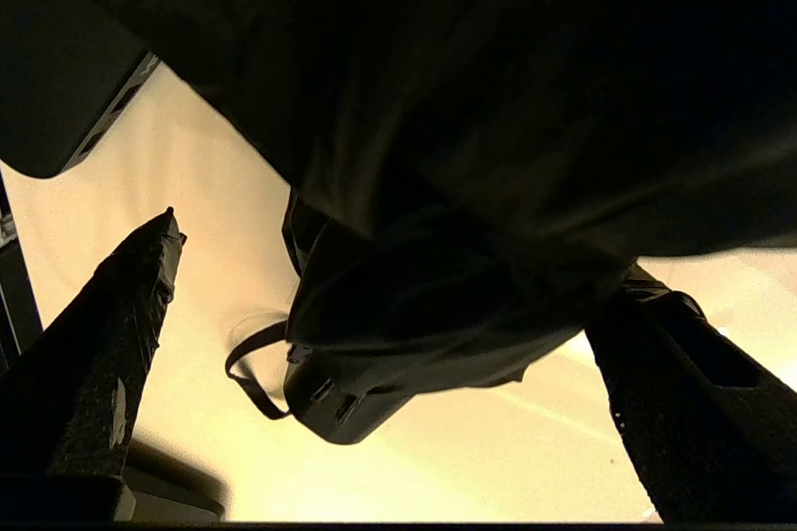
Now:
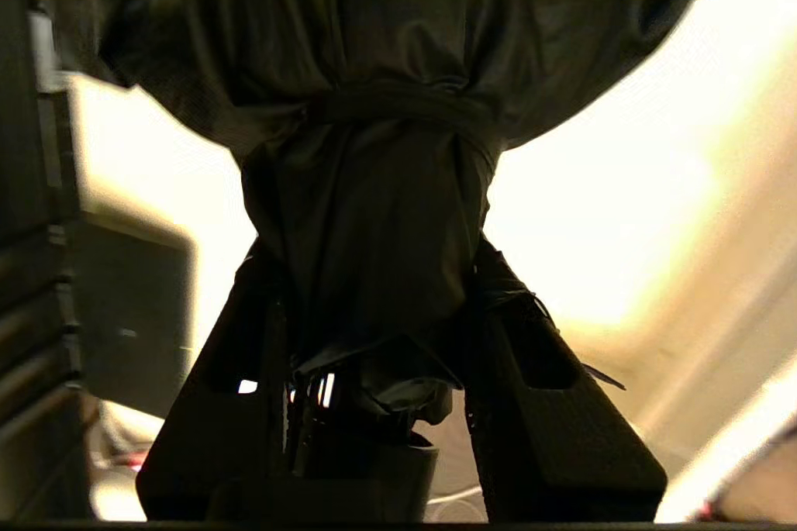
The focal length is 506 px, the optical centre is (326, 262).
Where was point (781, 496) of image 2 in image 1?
out of view
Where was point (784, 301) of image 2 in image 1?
out of view
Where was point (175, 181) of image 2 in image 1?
[182, 418]
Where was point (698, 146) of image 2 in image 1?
out of view
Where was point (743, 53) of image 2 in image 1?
out of view
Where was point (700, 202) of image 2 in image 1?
out of view
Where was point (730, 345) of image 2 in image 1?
out of view
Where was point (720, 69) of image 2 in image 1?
out of view
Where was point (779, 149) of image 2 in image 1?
out of view
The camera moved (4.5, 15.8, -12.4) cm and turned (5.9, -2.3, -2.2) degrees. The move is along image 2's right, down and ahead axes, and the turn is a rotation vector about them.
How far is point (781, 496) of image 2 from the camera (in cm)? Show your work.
Same point in image 1: out of view, so can't triangulate
Depth by eye ≈ 74.7 cm
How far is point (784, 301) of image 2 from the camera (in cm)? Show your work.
Same point in image 1: out of view, so can't triangulate
Depth by eye ≈ 30.4 cm
